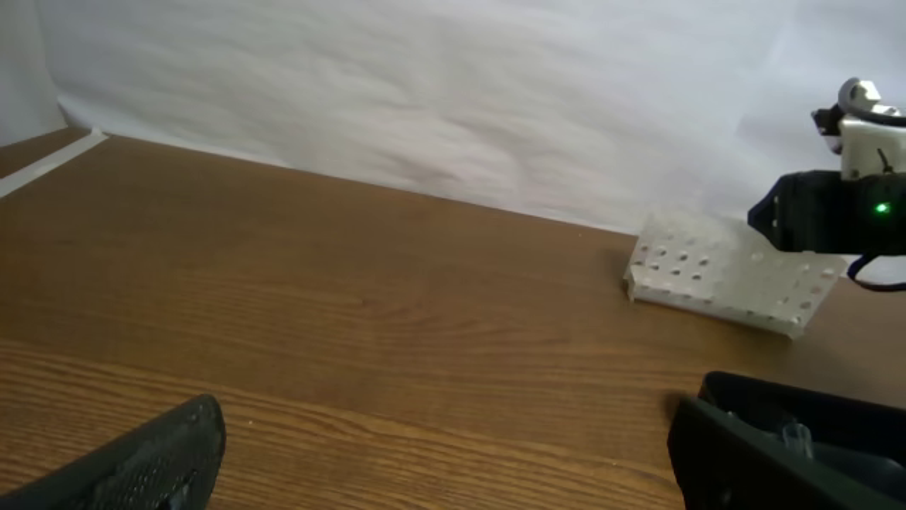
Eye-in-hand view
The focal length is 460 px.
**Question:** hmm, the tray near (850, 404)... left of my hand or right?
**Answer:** Easy: right.

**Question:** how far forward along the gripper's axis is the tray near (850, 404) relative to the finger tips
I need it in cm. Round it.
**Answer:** 20 centimeters ahead.

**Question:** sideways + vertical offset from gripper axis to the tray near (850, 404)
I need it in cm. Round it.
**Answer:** Shift 29 centimeters to the right and 17 centimeters down.

